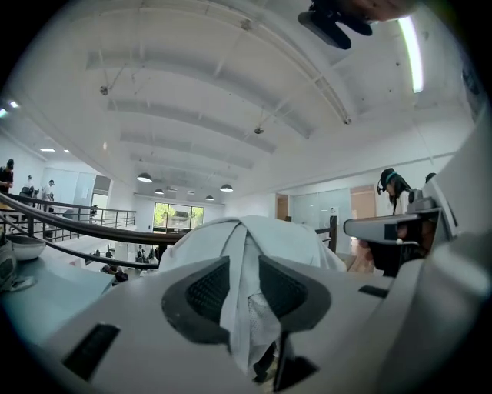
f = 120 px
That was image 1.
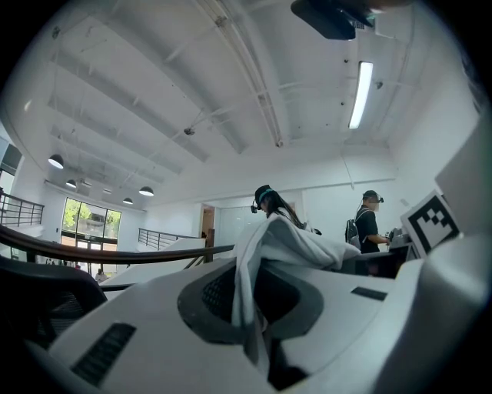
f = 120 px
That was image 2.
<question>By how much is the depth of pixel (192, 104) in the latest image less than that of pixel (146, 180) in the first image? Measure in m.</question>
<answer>1.42 m</answer>
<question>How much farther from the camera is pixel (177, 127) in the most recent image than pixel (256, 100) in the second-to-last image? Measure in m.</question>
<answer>0.61 m</answer>
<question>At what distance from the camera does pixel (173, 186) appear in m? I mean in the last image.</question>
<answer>4.79 m</answer>
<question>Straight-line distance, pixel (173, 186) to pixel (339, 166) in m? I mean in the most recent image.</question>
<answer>6.02 m</answer>
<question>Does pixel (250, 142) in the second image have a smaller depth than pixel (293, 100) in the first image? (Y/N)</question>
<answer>N</answer>
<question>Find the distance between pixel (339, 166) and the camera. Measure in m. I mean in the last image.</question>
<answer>2.21 m</answer>
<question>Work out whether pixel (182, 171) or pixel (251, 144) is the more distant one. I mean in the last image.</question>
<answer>pixel (182, 171)</answer>
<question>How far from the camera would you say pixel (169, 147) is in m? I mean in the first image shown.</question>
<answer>3.77 m</answer>
